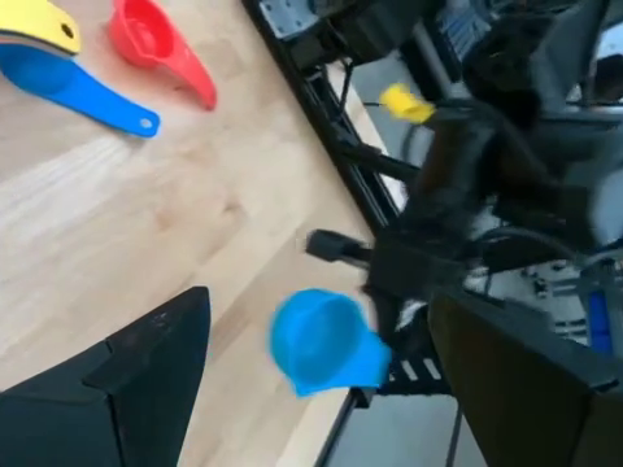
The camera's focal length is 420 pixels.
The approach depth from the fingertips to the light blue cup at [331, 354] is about 138 mm.
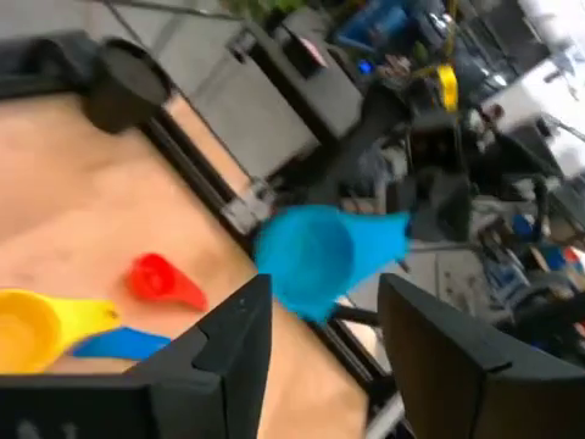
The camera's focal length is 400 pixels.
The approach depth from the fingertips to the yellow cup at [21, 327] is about 178 mm.
